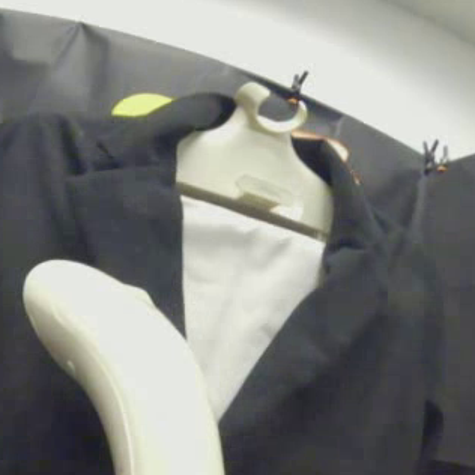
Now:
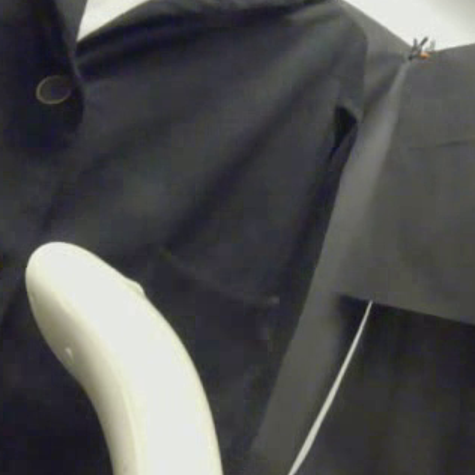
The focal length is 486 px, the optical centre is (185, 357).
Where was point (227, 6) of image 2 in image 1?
[344, 335]
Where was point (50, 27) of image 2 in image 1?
hidden
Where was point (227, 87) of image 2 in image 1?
[351, 436]
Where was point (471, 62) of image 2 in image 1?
out of view
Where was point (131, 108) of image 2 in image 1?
out of view
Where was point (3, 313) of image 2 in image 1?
out of view
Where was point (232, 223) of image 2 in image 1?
out of view
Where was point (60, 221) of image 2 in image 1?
out of view
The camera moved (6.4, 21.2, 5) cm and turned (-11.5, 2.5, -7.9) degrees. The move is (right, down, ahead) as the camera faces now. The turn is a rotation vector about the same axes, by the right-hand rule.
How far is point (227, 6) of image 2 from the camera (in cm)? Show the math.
Match in image 1: (344, 335)
Lens distortion: too large to triangulate
Depth by eye ≈ 24.2 cm
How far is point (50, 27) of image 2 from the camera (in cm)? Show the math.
Match in image 1: hidden, so can't triangulate
Depth by eye ≈ 19.8 cm
